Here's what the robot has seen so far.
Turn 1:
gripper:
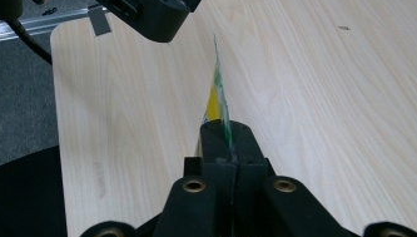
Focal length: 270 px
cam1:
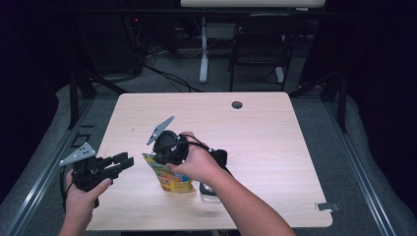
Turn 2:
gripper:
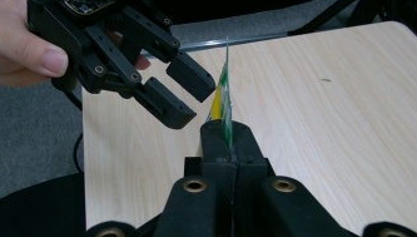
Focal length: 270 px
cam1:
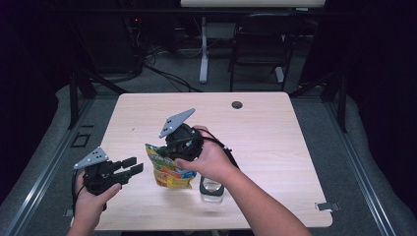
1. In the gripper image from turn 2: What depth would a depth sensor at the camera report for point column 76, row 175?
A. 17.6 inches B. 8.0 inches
A.
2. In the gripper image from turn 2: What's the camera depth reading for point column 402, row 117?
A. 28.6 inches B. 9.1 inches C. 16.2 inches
C.
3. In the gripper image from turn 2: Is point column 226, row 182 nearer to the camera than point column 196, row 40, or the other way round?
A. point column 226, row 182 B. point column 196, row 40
A.
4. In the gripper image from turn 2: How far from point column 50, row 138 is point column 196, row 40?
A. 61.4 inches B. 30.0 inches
B.
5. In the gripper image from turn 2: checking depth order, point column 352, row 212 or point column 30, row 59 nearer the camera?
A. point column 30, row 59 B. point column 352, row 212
A.
